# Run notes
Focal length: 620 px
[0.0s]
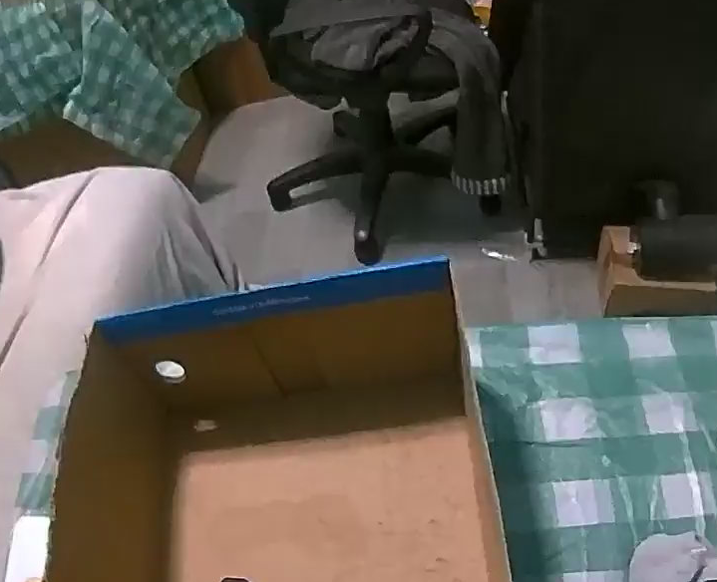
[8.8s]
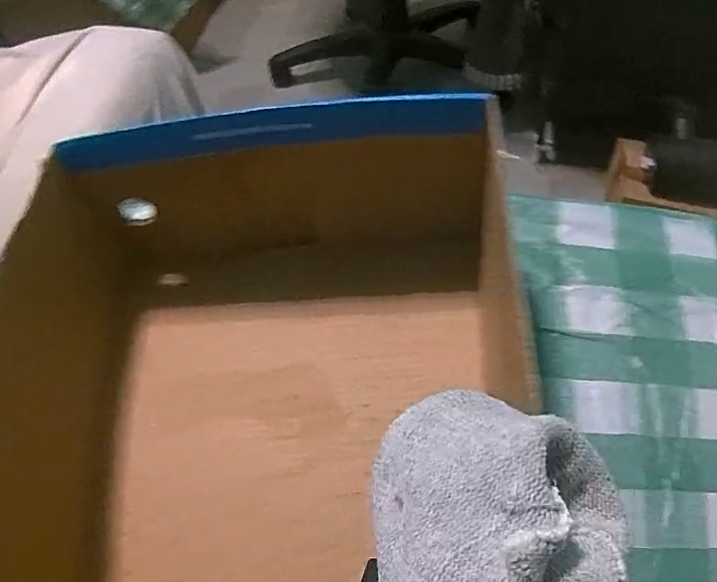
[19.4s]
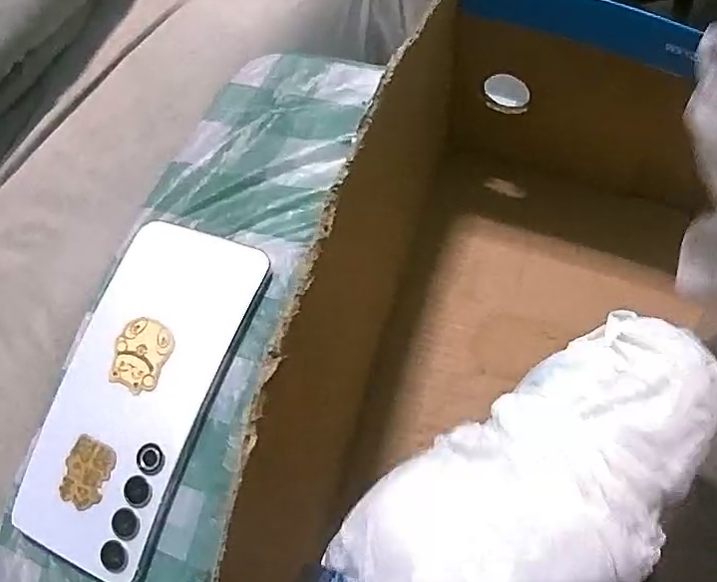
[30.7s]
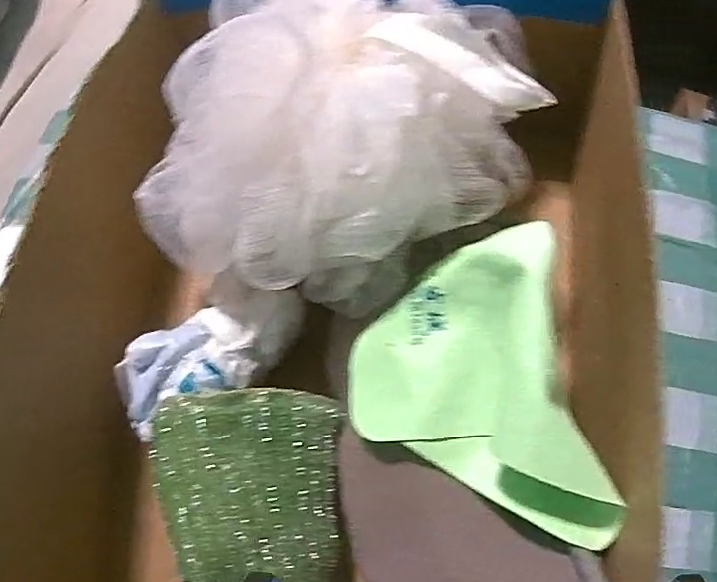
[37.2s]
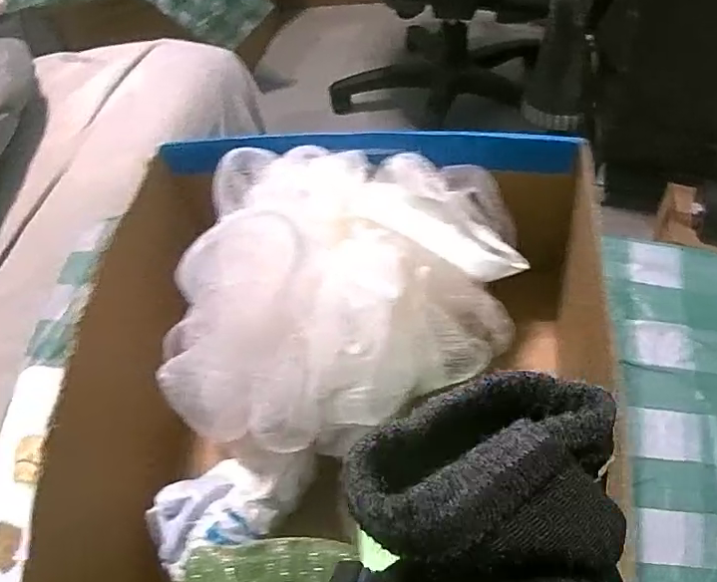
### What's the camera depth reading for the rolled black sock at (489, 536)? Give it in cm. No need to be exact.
In camera coordinates, the rolled black sock at (489, 536) has a depth of 8 cm.

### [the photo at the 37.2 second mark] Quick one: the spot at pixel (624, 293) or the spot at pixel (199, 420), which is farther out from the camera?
From the camera's viewpoint, the farther of the spot at pixel (199, 420) and the spot at pixel (624, 293) is the spot at pixel (624, 293).

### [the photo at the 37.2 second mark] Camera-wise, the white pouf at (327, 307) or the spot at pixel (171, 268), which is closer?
Between the white pouf at (327, 307) and the spot at pixel (171, 268), the lens is nearest to the white pouf at (327, 307).

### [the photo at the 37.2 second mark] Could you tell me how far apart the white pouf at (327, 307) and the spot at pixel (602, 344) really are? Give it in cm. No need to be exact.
Measured in 3D, the distance from the white pouf at (327, 307) to the spot at pixel (602, 344) is 11 cm.

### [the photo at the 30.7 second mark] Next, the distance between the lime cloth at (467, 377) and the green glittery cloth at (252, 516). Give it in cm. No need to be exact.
A straight line from the lime cloth at (467, 377) to the green glittery cloth at (252, 516) would be 9 cm long.

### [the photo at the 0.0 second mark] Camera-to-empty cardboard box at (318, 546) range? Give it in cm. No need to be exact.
The empty cardboard box at (318, 546) appears at a camera distance of 36 cm.

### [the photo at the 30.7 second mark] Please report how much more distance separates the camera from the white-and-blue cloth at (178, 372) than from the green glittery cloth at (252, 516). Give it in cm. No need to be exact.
Along the optical axis, the white-and-blue cloth at (178, 372) is offset behind the green glittery cloth at (252, 516) by 4 cm.

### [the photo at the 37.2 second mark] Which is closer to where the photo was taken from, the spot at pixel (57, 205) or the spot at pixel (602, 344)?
Comparing the spot at pixel (57, 205) with the spot at pixel (602, 344), the nearer to the camera is the spot at pixel (602, 344).

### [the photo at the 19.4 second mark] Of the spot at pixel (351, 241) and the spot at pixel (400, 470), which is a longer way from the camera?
Comparing the spot at pixel (400, 470) and the spot at pixel (351, 241), the more distant object is the spot at pixel (351, 241).

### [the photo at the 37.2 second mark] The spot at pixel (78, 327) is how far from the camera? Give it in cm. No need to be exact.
In camera coordinates, the spot at pixel (78, 327) has a depth of 26 cm.

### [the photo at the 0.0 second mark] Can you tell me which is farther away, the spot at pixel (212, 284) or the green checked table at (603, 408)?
Of the spot at pixel (212, 284) and the green checked table at (603, 408), the camera is farther from the spot at pixel (212, 284).

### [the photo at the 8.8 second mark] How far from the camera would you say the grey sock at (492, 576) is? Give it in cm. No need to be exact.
Along the camera's viewing axis, the grey sock at (492, 576) is 7 cm out.

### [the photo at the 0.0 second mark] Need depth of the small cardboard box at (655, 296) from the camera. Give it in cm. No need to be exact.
Measured from the camera, the small cardboard box at (655, 296) is 120 cm away.

